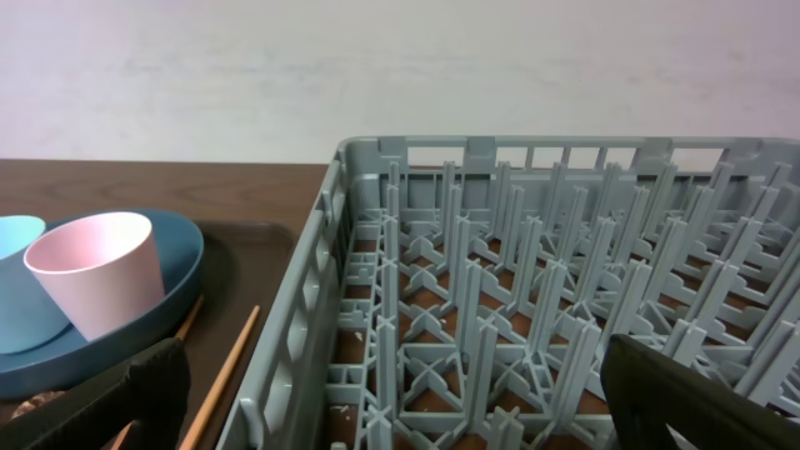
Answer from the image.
- To reach the plate at (x=48, y=368) from the image centre, should the gripper move towards or away from the image's right edge?
- away from
- Which way should the plate at (x=48, y=368) be pushed to move it toward the middle of the photo, right or left?
- right
